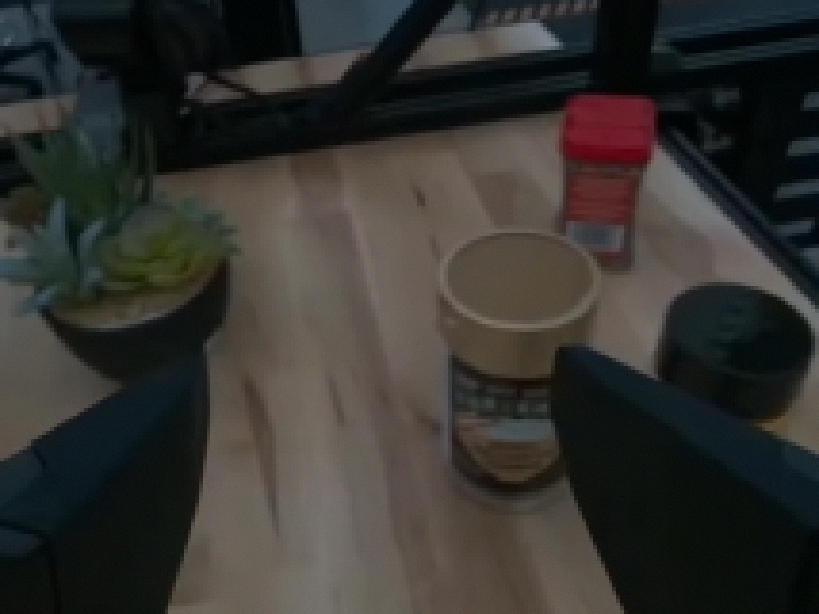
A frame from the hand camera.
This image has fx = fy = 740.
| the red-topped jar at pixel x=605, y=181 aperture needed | 3.8 cm |
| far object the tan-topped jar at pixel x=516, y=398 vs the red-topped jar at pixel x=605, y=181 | The red-topped jar |
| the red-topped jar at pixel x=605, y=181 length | 9.9 cm |
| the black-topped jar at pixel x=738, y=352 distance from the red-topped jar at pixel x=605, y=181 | 18.2 cm |
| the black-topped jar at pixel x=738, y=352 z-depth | 23.0 cm |
